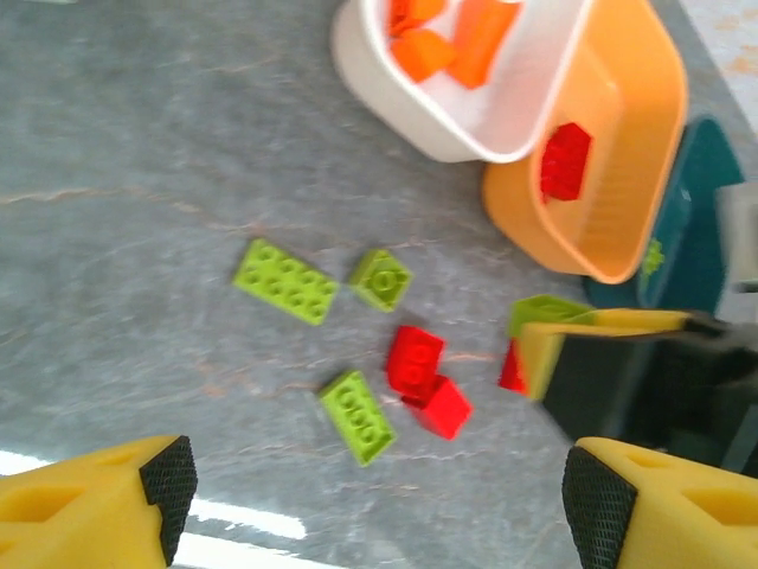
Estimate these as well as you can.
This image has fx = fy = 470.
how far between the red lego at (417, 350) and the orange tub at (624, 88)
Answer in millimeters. 362
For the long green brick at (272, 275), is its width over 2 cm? Yes.
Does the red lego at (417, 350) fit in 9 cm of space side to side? Yes.
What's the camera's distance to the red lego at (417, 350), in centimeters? 34.0
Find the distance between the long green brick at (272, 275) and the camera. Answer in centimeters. 29.1
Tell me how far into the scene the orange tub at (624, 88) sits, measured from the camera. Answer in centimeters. 47.4
